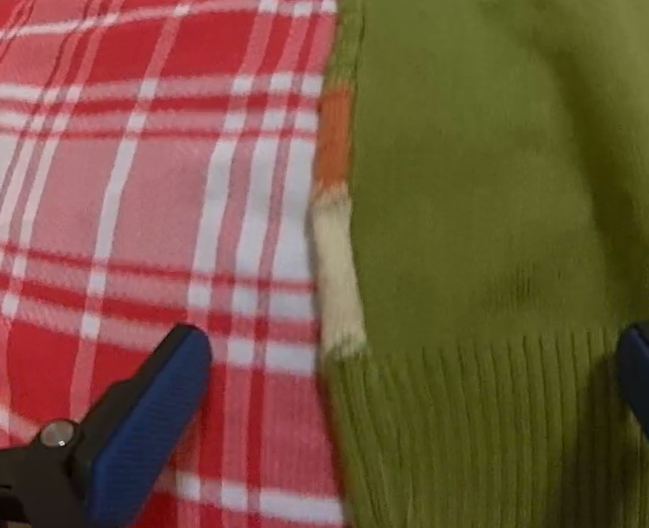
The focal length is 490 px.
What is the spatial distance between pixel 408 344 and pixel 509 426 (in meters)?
0.03

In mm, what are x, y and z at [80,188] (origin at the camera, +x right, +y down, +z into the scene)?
(-86, -23, 153)

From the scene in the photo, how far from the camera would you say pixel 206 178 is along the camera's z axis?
0.14 meters

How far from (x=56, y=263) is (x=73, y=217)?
0.02m

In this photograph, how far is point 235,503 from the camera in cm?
12.0

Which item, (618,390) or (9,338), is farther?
(9,338)

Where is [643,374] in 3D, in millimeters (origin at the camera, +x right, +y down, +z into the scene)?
(66, 27, 87)

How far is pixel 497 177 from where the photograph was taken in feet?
0.41

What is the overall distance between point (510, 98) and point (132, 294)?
12.8cm

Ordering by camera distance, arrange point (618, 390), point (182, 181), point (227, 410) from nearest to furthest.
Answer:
point (618, 390), point (227, 410), point (182, 181)

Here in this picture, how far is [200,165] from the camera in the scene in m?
0.15

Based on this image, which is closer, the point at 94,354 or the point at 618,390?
the point at 618,390

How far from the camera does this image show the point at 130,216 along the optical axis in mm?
146

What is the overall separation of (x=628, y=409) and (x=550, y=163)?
71 mm

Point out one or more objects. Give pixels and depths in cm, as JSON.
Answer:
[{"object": "olive green knitted sweater", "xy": [626, 123], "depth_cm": 11.8}]

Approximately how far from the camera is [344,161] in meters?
0.13

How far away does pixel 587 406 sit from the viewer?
10.4 cm

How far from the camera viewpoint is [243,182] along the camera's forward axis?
14.2 centimetres
